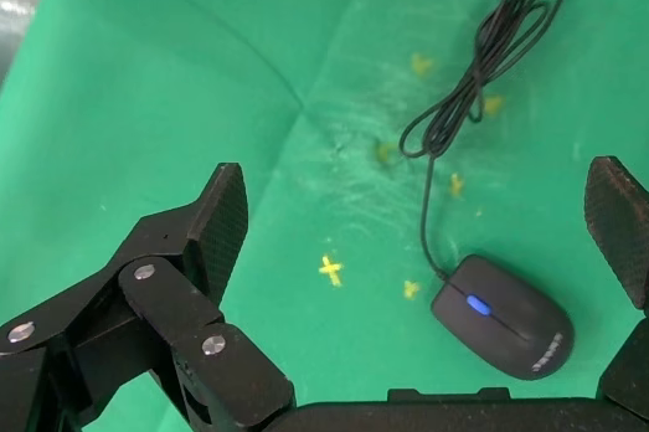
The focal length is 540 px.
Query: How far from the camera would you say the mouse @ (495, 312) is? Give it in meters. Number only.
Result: 0.351
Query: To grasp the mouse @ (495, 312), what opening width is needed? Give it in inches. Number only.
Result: 2.3
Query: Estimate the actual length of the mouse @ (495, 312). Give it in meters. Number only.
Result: 0.097
